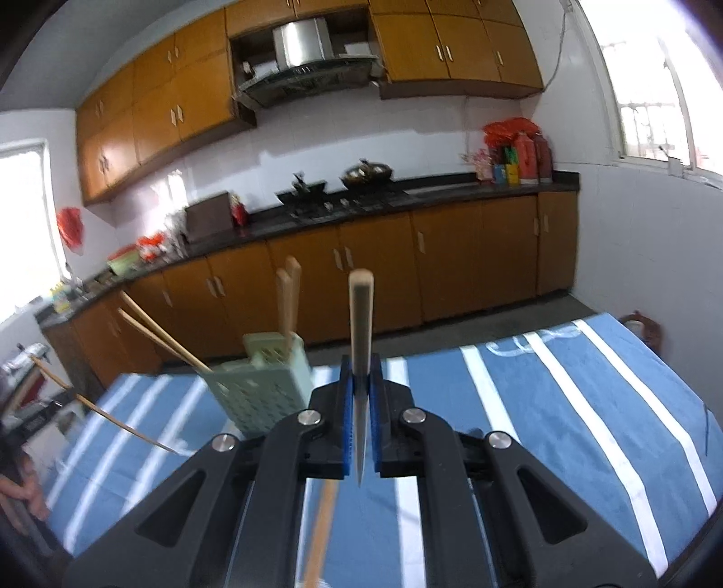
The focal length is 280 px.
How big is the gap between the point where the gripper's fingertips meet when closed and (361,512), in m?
0.222

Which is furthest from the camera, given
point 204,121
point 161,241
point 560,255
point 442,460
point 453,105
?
point 161,241

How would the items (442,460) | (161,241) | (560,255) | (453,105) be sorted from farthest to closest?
(161,241) > (453,105) > (560,255) > (442,460)

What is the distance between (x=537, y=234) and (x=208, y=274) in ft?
6.372

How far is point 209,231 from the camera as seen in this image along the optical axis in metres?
1.802

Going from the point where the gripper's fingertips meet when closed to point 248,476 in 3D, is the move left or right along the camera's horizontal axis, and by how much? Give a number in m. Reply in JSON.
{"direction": "left", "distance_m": 0.031}

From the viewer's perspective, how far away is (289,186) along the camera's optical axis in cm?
178.7

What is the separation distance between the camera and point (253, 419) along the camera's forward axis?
0.323 metres

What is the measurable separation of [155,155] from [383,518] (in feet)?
6.878

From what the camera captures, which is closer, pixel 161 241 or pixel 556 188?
pixel 556 188

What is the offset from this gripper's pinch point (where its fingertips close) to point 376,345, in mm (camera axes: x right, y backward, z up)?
(91, -1466, -257)

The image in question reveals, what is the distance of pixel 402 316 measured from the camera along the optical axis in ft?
5.216

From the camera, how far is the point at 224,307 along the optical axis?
59.42 inches

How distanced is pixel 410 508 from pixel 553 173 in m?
2.087

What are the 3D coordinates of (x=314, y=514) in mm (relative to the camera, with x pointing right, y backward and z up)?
(-50, -234, -242)

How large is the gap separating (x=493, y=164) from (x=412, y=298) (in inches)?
44.69

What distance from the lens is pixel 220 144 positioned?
163.0 centimetres

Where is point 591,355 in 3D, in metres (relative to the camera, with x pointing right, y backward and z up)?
(0.405, -0.352, -0.106)

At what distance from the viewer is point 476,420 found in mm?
319

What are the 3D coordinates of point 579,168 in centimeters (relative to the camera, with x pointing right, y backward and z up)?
(138.5, -120.3, 79.5)

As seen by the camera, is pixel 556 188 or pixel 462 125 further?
pixel 462 125

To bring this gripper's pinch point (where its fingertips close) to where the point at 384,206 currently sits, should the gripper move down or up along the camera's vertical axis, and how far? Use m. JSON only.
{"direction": "up", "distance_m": 0.480}

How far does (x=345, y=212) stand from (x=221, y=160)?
1143 millimetres

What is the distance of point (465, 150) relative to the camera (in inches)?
67.65

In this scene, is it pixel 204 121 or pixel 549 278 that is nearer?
pixel 204 121

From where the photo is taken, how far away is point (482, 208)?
1.343 metres

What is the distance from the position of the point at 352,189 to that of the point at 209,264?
3.062ft
